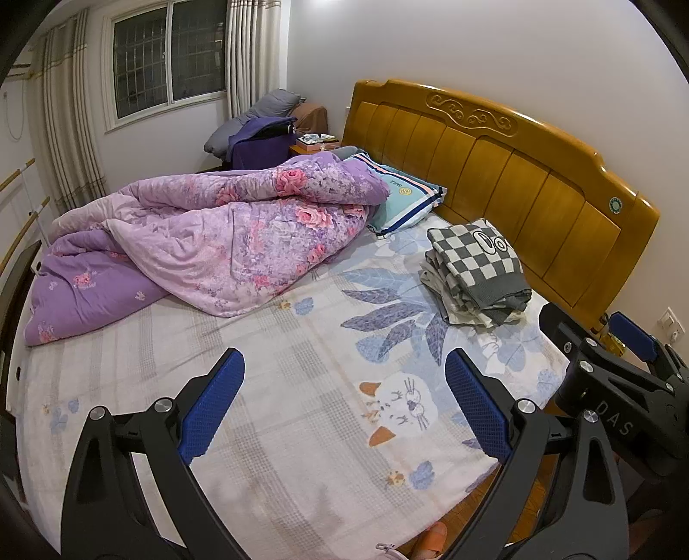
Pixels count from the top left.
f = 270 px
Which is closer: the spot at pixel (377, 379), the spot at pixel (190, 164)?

the spot at pixel (377, 379)

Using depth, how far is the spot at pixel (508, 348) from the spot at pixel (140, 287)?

119.7cm

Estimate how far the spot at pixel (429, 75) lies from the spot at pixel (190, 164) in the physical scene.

259.6cm

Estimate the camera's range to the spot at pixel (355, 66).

147.2cm

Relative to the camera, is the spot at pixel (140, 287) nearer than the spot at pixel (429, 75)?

yes

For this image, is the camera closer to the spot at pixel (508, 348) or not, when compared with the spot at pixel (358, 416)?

no

